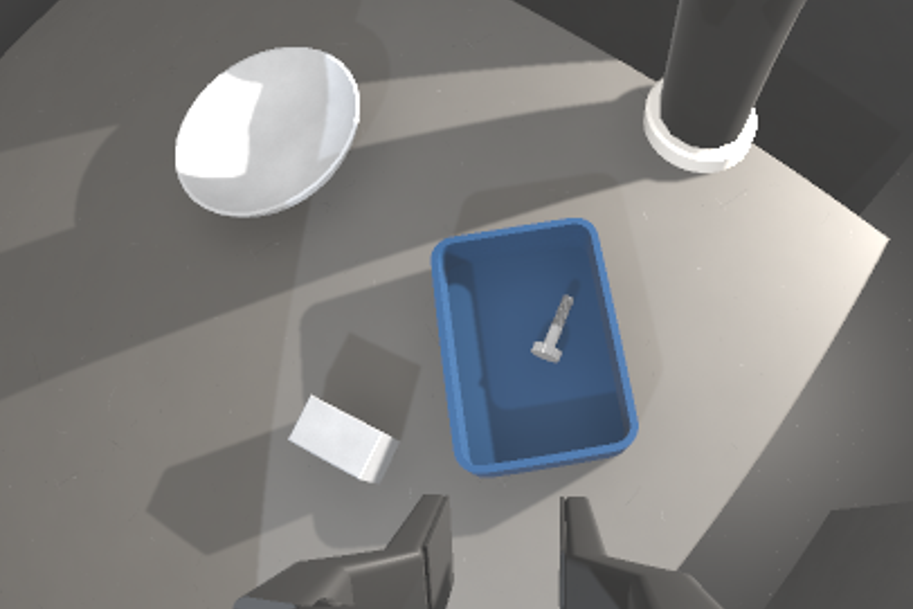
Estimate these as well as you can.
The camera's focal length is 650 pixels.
**Should the arm shift up or down, in the image from its camera, to be aimed at the spot at x=340, y=122?**
up

**Align with the spot at x=340, y=122: left or right?**
left

**how much to nudge the hand left or right for the block
Measure in cm. Digits only. Count right as positive.**
-12

**How far is the tray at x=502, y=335 from the end effector fingertips, in cm? Digits only.**
32

**Approach-axis distance from fingertips to the block, please. Measure in cm. Digits only.**
24

**How far forward of the tool tip is the bolt, along the tool axis, in cm? Digits only.**
30

**The spot at x=273, y=446: left or right of the hand?**
left

